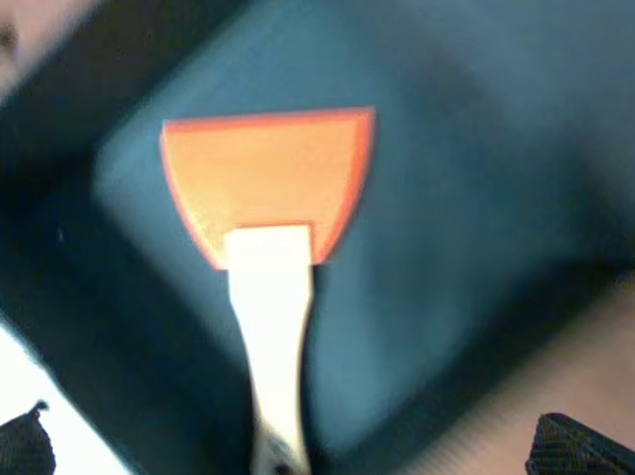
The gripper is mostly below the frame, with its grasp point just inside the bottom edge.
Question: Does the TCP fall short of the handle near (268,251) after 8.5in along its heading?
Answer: no

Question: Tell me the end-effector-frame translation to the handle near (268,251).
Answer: left 0.4in, down 0.8in and forward 6.2in

